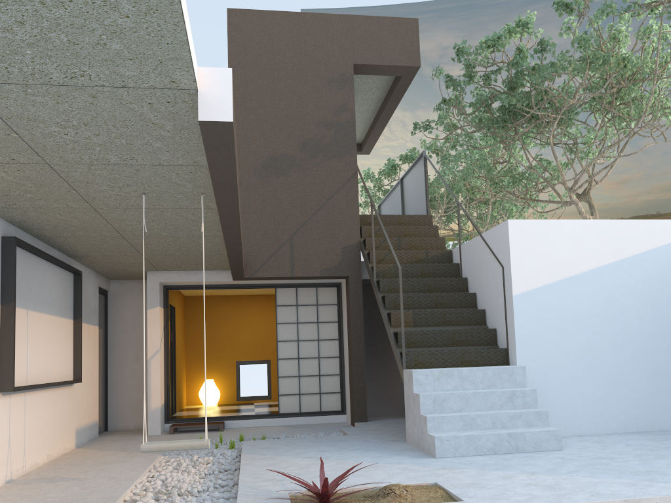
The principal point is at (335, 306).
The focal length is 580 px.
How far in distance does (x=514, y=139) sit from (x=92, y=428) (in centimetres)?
769

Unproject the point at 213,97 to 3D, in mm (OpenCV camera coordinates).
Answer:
(-558, -960, 2656)

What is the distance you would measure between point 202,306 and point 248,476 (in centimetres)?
695

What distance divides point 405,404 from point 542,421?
130 centimetres

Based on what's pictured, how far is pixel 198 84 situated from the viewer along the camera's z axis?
8.70ft

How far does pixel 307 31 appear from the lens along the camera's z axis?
320 inches

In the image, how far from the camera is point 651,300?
6170mm

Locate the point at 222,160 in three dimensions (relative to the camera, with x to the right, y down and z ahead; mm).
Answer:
(-618, -799, 3165)

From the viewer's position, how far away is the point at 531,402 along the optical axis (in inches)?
216

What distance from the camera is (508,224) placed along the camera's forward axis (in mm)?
6013

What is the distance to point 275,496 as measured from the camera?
3.73 meters

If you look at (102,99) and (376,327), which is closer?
(102,99)

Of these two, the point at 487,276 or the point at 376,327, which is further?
the point at 376,327

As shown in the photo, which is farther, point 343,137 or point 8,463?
point 343,137

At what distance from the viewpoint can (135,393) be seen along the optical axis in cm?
843

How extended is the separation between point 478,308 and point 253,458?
3.22 m

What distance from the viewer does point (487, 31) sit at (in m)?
20.5

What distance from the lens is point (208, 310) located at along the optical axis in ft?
36.1

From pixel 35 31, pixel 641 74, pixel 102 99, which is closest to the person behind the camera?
pixel 35 31

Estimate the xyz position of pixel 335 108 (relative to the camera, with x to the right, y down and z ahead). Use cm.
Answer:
(0, -277, 809)

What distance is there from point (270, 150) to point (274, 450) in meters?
4.20

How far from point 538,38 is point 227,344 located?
1623cm

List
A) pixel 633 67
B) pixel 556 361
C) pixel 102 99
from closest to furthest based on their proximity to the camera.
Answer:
1. pixel 102 99
2. pixel 556 361
3. pixel 633 67
